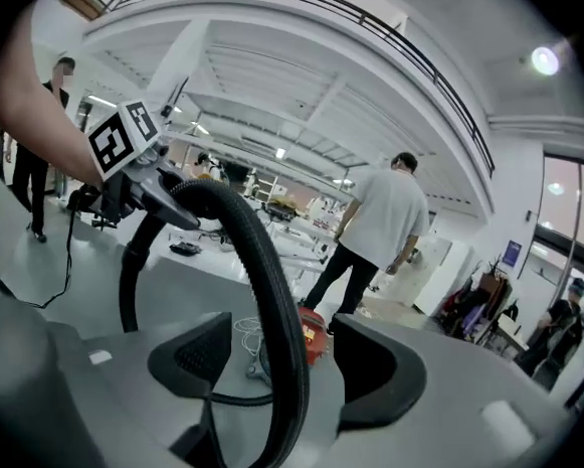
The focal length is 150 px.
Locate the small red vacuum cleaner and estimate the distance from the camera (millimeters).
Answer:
(312,333), 641 millimeters

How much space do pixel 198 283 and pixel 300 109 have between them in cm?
317.0

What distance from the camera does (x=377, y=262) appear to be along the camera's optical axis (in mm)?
1001

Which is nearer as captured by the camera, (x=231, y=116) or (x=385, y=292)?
(x=231, y=116)

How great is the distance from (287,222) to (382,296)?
122.62 inches

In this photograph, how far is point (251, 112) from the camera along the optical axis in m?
1.163

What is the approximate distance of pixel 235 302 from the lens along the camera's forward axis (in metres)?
1.157

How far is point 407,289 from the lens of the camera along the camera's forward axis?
3066mm

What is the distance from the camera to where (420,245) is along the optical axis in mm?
3199

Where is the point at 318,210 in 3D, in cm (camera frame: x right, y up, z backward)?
(26.4, 23.2, -151.8)

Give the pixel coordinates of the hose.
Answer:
(261,269)

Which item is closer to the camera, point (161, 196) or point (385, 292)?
point (161, 196)

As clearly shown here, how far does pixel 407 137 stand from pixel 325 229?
2.212 m

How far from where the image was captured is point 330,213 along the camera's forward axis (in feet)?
5.101

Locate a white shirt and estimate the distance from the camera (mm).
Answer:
[377, 228], 988 mm

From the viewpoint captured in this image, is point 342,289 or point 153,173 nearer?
point 153,173

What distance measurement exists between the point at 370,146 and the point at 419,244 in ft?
8.598

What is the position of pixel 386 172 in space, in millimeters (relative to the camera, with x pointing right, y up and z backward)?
(676, 438, -963)

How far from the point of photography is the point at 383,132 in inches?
84.51

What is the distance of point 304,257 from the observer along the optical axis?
1685 mm
